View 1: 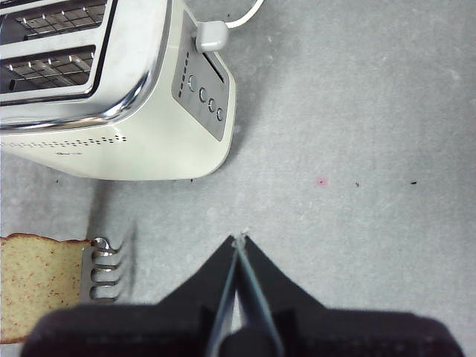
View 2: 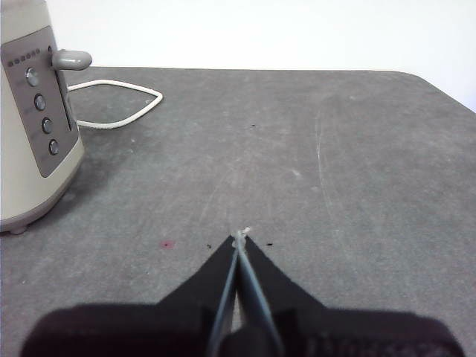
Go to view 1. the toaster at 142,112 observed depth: 25.3 centimeters
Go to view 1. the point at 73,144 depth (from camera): 29.7 centimeters
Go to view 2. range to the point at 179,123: 49.1 centimeters
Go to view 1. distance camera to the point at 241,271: 11.0 centimeters
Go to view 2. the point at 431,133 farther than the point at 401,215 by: 15.9 centimeters
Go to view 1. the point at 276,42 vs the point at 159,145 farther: the point at 276,42
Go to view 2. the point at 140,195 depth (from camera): 34.2 centimeters
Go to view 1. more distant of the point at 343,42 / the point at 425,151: the point at 343,42
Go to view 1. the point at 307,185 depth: 36.8 centimeters
